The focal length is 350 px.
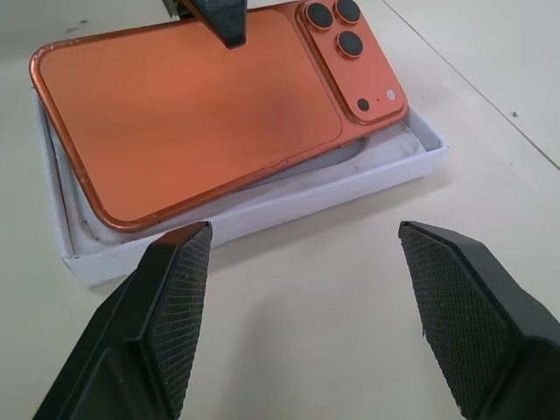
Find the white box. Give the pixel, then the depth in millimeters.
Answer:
(255, 211), 147 millimeters

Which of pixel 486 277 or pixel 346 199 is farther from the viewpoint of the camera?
pixel 346 199

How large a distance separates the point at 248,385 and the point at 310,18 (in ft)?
0.544

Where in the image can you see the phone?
(188, 105)

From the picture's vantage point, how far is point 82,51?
0.137 meters

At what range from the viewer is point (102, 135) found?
0.435ft

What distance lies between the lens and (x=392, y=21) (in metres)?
0.293

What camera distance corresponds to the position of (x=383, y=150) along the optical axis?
19.1 cm

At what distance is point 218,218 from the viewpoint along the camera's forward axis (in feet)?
0.464

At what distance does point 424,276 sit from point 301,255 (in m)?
0.069

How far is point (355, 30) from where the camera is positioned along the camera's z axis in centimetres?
18.3

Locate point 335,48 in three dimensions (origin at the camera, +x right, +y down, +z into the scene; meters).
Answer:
(0.031, -0.082, 0.175)

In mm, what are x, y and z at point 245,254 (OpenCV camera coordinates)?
(-13, 19, 147)

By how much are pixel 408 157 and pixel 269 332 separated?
124 mm

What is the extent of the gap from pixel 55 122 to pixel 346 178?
123mm

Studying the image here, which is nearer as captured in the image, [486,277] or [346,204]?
[486,277]

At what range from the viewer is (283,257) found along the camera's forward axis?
0.149 m

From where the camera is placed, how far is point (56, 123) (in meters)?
0.129

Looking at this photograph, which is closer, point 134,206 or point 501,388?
point 501,388
